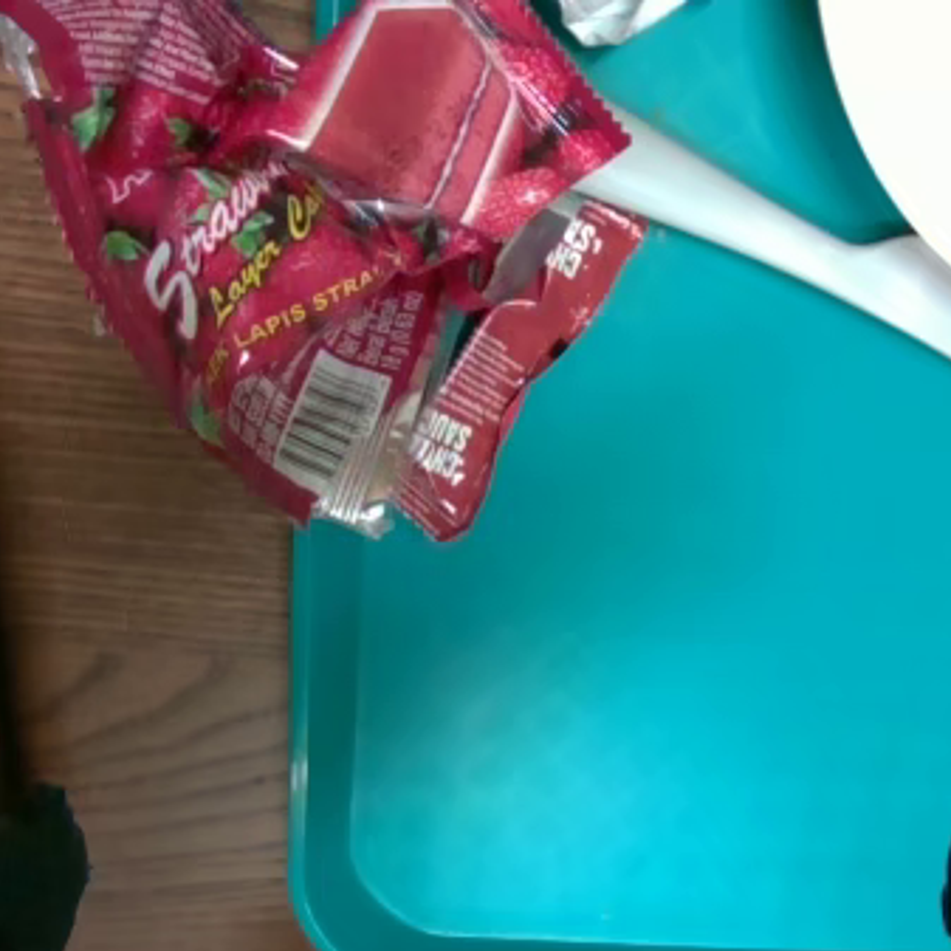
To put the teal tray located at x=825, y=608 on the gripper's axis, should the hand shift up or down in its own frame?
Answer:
Shift down.
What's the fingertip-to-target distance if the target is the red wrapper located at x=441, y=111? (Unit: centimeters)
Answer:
Around 14.0 cm, I'd say.
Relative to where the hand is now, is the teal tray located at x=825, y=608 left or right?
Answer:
For the teal tray located at x=825, y=608, it's right.
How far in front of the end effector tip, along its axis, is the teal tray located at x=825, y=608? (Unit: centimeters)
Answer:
Approx. 14.3 cm.
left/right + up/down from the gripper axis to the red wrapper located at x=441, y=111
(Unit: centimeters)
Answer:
Move 1.4 cm left and 6.3 cm up.
